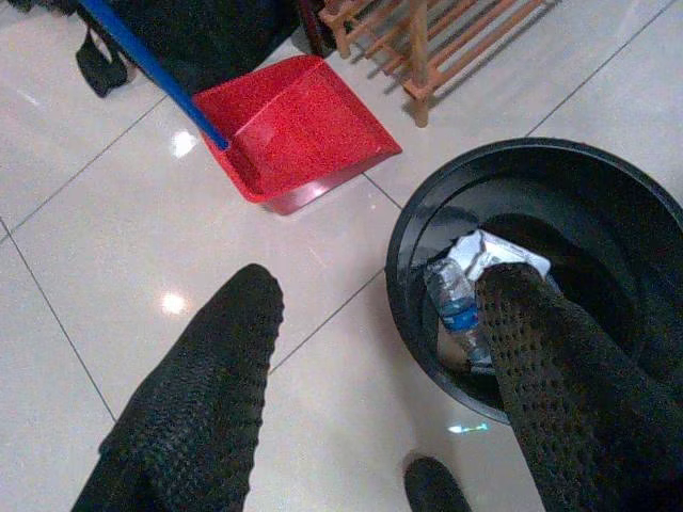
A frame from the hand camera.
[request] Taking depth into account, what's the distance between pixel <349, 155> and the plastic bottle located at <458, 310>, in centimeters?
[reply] 33
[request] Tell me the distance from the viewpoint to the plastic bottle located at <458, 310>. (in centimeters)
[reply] 61
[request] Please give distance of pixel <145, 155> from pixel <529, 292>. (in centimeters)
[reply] 86
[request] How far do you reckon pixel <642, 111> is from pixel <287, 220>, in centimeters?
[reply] 57
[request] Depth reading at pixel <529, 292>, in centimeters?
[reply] 9
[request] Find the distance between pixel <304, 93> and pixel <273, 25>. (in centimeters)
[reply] 13
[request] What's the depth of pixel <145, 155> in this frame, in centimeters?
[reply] 82
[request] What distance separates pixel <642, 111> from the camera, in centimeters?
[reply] 65
